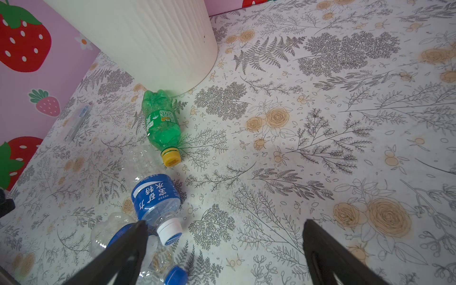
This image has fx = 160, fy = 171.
- What's the grasp width for the yellow cap at pixel (170, 154)? No need to be exact.
- 3 cm
- What's the grasp width for the green bottle at pixel (162, 125)? No need to be exact.
- 6 cm
- How far from the camera would you say the blue label at pixel (155, 189) is? No need to be exact.
- 23 cm
- Give the true size of the green bottle at pixel (162, 125) along its longest axis. No need to be exact.
- 15 cm
- What's the depth of the green bottle at pixel (162, 125) in this frame? No need to be exact.
- 29 cm
